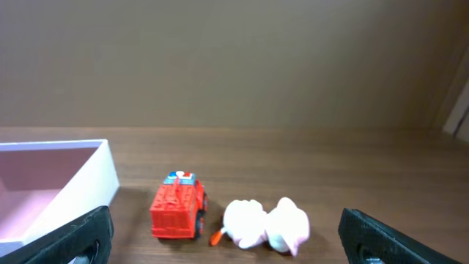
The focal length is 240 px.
<question>To keep a tool well away from the pale pink plush toy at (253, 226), on which side of the red toy fire truck should it wait, right or left in the image?</question>
<answer>Left.</answer>
<question>If the image gets a direction arrow showing which way the red toy fire truck must move to reach the gripper, does it point left or right?</question>
<answer>Right.</answer>
